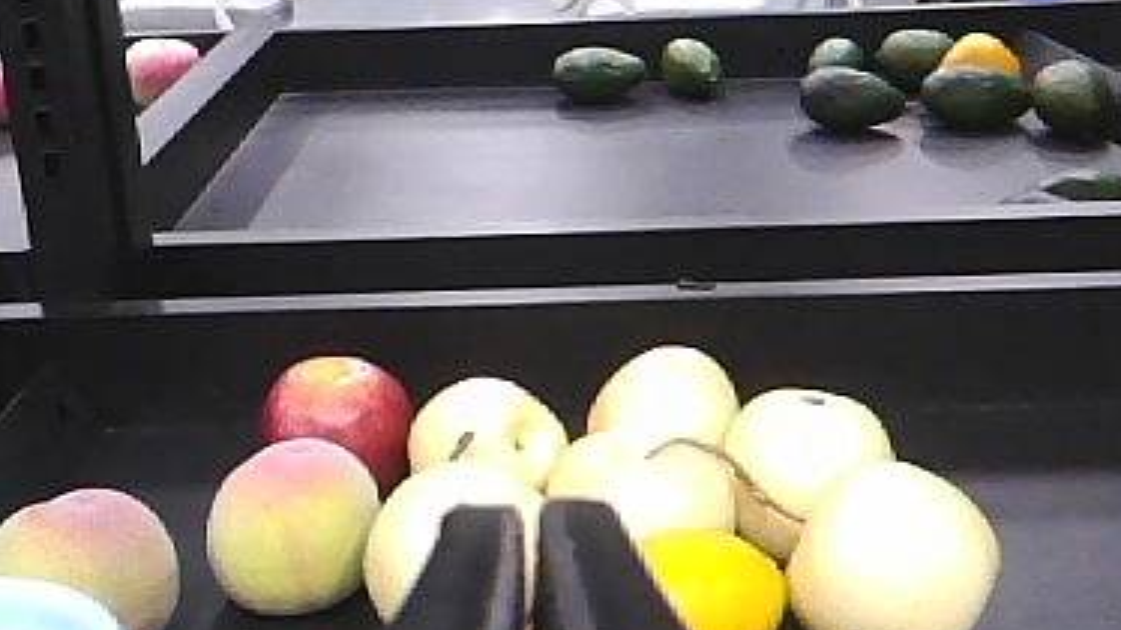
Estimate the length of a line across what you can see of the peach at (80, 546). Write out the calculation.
Actual span ≈ 7.4 cm
Edges: (15, 512), (174, 596)
Apparent span = √((174 − 15)² + (596 − 512)²) = 180 px
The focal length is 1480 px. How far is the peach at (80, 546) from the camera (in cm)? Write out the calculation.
Distance from the camera = focal length × actual span ÷ apparent span = 1480 × 7.4 ÷ 180 = 60.8 cm
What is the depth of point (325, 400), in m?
0.718
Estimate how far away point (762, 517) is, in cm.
63.7
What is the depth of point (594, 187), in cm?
122.0
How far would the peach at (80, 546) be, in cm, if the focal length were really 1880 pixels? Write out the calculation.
Distance from the camera = focal length × actual span ÷ apparent span = 1880 × 7.4 ÷ 180 = 77.3 cm
